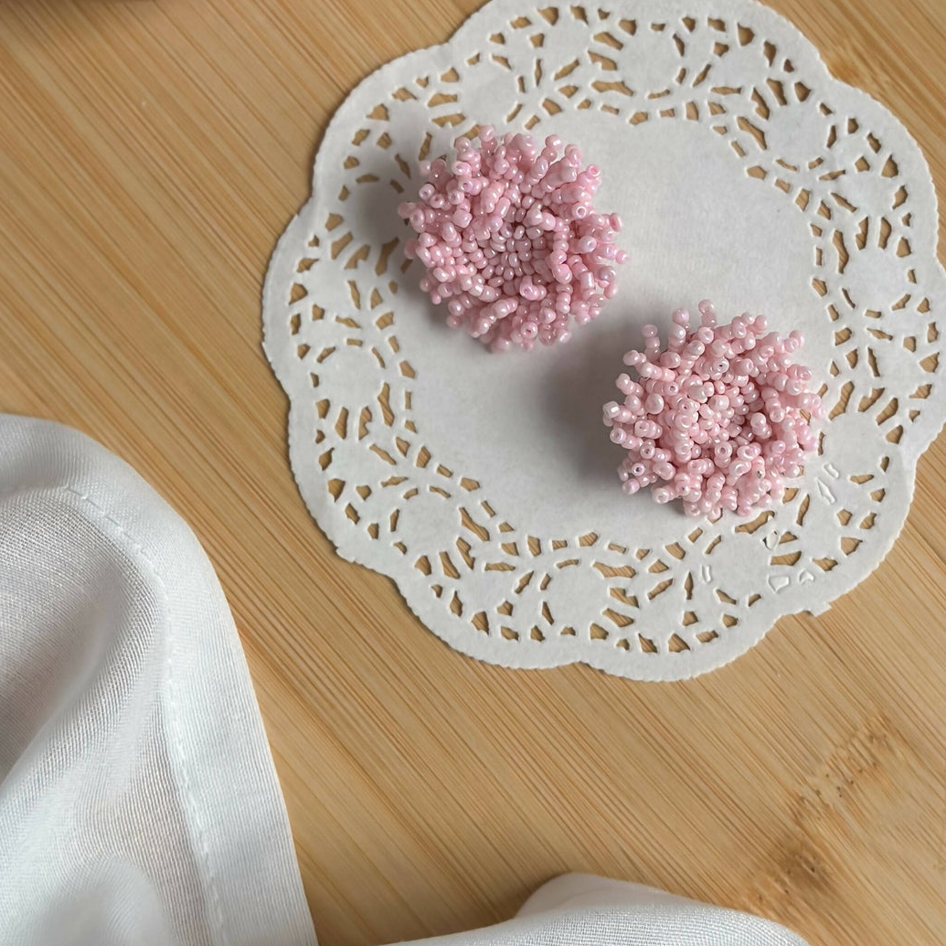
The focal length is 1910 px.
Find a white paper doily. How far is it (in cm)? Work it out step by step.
Pixel: (534, 423)
Endpoints: (407, 598), (819, 58)
Span in the image = √((819 − 407)² + (598 − 58)²) = 679 px
Actual span ≈ 11.6 cm
Depth = focal length × actual span / span in the image = 1910 × 11.6 / 679 = 32.6 cm
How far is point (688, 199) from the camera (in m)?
0.33
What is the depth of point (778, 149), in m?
0.33
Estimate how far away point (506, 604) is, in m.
0.33
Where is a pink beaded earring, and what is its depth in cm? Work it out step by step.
Pixel: (513, 240)
Endpoints: (454, 147), (569, 334)
Span in the image = √((569 − 454)² + (334 − 147)²) = 220 px
Actual span ≈ 3.6 cm
Depth = focal length × actual span / span in the image = 1910 × 3.6 / 220 = 31.3 cm
